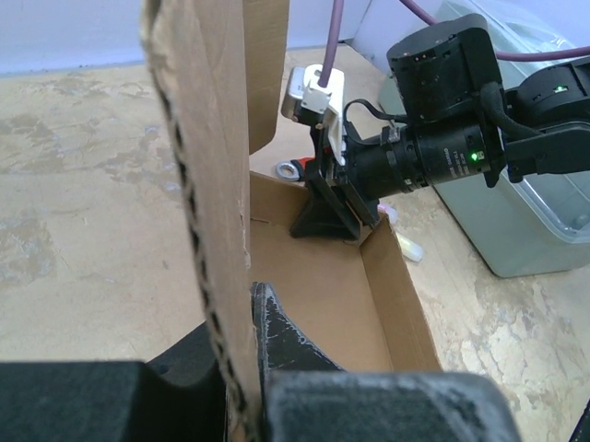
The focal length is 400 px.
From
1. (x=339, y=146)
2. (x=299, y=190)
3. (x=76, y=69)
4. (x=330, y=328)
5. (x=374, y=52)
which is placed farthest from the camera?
(x=374, y=52)

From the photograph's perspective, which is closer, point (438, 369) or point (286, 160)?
point (438, 369)

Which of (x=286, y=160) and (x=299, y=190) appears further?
(x=286, y=160)

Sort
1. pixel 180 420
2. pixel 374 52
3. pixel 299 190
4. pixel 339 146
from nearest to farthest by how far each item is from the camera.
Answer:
1. pixel 180 420
2. pixel 339 146
3. pixel 299 190
4. pixel 374 52

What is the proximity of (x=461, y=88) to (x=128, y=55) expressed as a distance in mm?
507

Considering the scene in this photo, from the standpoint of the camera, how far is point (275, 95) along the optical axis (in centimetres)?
34.7

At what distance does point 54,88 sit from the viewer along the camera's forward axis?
490 millimetres

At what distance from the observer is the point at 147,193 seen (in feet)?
1.422

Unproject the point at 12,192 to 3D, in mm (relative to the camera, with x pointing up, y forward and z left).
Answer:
(28, 376, 281)

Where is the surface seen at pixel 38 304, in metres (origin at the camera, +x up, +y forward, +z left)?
(-0.070, 0.319, 0.216)

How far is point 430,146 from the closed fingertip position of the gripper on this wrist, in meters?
0.229

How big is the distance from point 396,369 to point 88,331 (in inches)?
11.20

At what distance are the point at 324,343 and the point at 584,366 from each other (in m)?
0.347

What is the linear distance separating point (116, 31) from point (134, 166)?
25.4cm

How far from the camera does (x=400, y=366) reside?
38.5cm

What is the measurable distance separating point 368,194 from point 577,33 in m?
0.557

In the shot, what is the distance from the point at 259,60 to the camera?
0.300m

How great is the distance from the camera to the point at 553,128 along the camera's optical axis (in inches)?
11.07

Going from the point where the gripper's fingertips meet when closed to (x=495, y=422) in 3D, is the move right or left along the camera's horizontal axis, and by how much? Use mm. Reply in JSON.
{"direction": "right", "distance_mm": 32}

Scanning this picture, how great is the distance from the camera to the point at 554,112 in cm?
28.0

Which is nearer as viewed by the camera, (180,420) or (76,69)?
(180,420)

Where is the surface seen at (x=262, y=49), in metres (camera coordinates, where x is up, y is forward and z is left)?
(0.129, 0.296, 0.025)

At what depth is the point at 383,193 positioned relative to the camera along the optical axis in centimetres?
35.7

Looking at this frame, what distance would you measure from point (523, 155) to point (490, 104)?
0.043 m

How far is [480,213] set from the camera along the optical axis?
0.546 meters

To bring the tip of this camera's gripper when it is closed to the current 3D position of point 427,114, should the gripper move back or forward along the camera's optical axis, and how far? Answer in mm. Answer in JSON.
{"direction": "forward", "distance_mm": 165}

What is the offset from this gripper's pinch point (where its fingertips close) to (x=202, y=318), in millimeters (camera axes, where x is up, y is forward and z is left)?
(-65, 216, 71)
